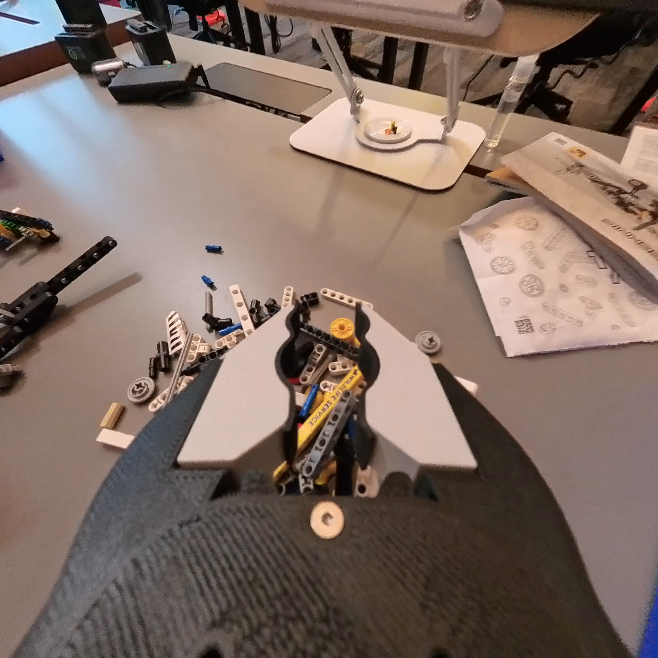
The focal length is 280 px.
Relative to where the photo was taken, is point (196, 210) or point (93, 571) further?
point (196, 210)

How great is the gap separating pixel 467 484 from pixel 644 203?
0.354 m

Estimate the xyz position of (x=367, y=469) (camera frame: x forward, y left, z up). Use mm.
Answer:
(160, -23, -82)

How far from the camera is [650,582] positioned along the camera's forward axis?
0.464 ft

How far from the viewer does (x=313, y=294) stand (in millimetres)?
234

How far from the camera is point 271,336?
105 millimetres

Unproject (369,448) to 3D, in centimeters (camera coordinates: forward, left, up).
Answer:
(7.3, -1.1, -3.2)

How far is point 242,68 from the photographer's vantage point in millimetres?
510

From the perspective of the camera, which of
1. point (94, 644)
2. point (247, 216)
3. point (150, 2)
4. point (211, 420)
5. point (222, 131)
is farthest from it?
point (150, 2)

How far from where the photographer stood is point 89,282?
10.12 inches

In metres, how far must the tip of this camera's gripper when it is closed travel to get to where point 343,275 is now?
0.107

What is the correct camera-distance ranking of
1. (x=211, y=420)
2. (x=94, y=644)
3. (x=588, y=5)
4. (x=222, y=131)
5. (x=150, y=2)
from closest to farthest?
(x=94, y=644), (x=211, y=420), (x=588, y=5), (x=222, y=131), (x=150, y=2)

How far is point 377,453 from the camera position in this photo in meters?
0.072

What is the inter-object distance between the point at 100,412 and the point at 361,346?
0.659ft

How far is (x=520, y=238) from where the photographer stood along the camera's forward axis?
23.7cm

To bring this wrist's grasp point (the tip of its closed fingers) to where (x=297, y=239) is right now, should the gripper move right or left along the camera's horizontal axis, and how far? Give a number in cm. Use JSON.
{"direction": "left", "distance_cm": 3.2}

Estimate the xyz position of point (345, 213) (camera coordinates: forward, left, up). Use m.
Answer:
(0.297, -0.018, 0.124)

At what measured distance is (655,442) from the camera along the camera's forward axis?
0.573ft

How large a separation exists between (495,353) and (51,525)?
30.8 centimetres

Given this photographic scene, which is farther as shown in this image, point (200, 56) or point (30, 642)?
point (200, 56)

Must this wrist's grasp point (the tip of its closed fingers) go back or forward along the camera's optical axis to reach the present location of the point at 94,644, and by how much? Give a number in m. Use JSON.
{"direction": "back", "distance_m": 0.115}

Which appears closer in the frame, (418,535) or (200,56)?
(418,535)

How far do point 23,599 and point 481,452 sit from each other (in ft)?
0.792

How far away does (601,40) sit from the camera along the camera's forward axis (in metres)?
1.195

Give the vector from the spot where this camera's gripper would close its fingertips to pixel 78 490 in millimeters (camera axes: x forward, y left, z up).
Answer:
(18, 155, -115)

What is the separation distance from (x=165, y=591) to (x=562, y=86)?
10.221ft

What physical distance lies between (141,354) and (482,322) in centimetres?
27.3
